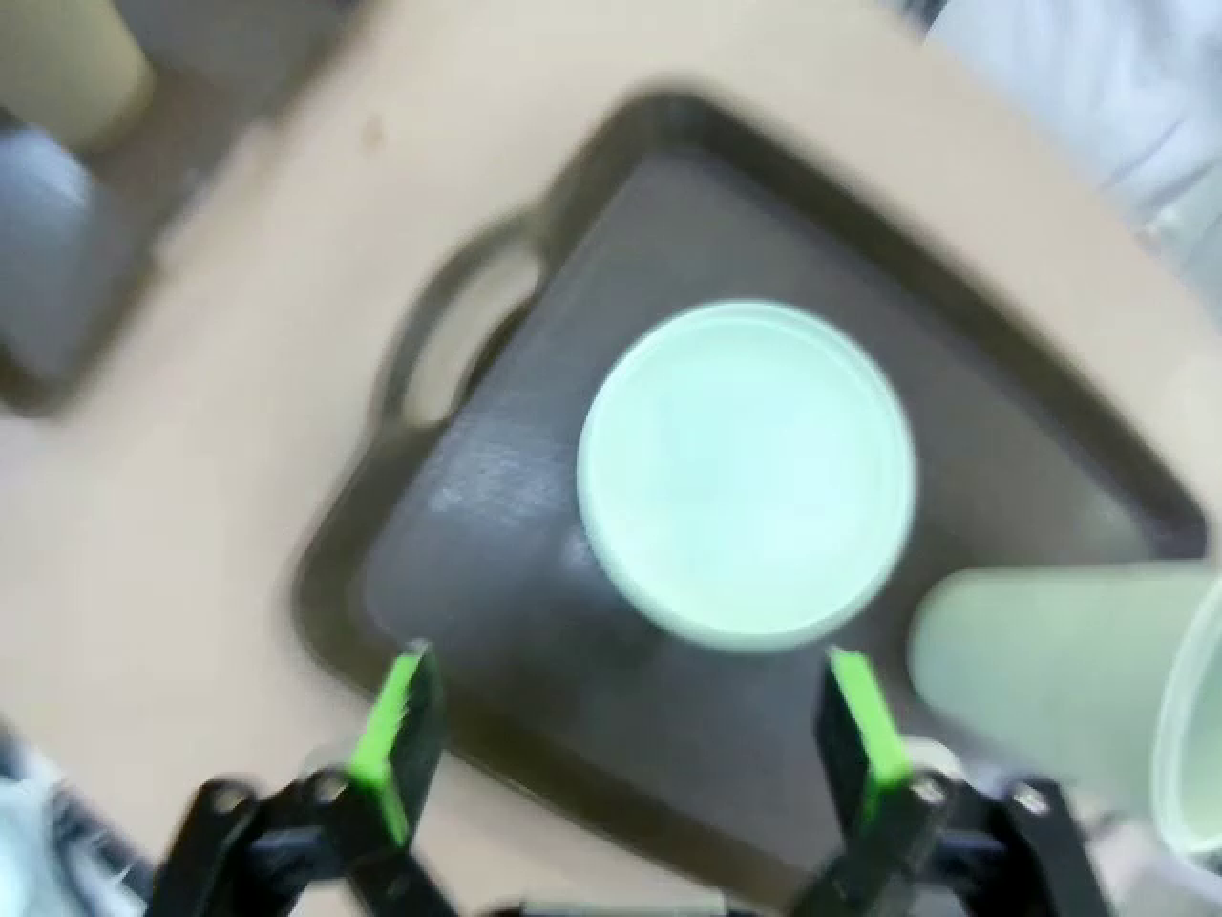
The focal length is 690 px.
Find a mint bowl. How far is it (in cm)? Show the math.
Pixel: (745, 472)
Edge pixels: (747, 298), (747, 652)
Span in pixels = 652 - 298 = 354 px
Actual span ≈ 11.8 cm
Distance from the camera = focal length · actual span / span in pixels = 690 · 11.8 / 354 = 23.0 cm
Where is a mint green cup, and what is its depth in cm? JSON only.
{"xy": [1070, 669], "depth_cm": 17.1}
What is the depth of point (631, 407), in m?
0.23
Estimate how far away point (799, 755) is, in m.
0.28
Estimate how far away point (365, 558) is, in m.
0.26
